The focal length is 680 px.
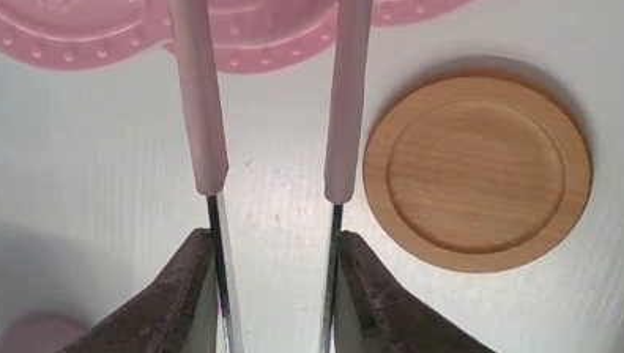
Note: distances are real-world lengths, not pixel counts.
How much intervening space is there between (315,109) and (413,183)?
51 millimetres

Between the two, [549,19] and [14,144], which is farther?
[14,144]

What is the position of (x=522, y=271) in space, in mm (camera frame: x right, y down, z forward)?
(91, 41, 298)

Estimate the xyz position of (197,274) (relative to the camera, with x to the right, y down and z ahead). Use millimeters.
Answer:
(-19, 16, 112)

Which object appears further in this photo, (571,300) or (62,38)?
(571,300)

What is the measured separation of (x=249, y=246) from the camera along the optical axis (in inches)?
12.74

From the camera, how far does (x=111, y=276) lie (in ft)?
1.160

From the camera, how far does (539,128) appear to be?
262 mm

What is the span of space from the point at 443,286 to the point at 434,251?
0.024 m

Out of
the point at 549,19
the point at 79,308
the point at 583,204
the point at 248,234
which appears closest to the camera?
the point at 549,19

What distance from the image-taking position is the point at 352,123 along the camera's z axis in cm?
12.9

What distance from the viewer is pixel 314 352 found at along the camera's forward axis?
342 mm

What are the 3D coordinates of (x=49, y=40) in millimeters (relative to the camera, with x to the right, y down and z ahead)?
(-66, -34, 168)

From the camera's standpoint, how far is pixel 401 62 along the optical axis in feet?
0.878

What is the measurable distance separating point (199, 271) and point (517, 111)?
7.12 inches

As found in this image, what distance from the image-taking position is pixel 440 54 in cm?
26.3

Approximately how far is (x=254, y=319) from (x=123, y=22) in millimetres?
211

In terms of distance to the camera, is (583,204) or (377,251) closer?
(583,204)

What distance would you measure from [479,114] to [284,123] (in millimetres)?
81

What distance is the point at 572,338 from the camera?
306 mm

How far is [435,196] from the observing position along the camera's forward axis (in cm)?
28.5

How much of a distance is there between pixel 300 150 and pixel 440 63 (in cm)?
7.1

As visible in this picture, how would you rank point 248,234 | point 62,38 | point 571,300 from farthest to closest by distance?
point 248,234, point 571,300, point 62,38
